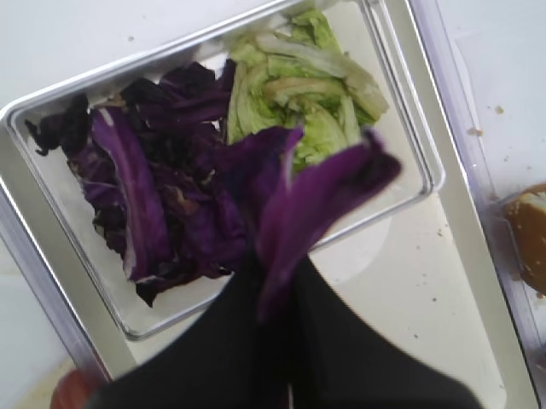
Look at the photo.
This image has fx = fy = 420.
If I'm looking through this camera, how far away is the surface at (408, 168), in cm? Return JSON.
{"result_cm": 28.9}
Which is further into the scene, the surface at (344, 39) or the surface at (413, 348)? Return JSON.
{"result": "surface at (413, 348)"}
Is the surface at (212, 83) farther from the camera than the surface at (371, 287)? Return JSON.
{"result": false}
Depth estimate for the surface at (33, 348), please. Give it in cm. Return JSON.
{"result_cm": 25.7}
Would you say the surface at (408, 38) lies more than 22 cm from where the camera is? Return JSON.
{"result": true}
